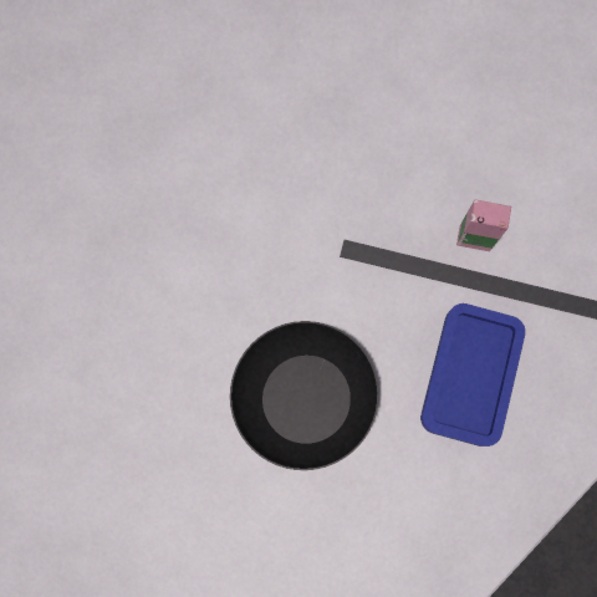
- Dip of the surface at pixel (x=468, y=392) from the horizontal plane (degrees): 0°
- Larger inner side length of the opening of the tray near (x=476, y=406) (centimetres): 8.5 centimeters
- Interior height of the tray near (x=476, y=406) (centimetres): 1.0 centimeters
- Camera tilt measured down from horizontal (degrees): 79°
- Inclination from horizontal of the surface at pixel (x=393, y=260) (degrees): 1°
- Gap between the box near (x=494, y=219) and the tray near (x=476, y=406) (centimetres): 4.8 centimeters
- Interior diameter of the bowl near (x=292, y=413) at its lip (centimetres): 10.1 centimeters
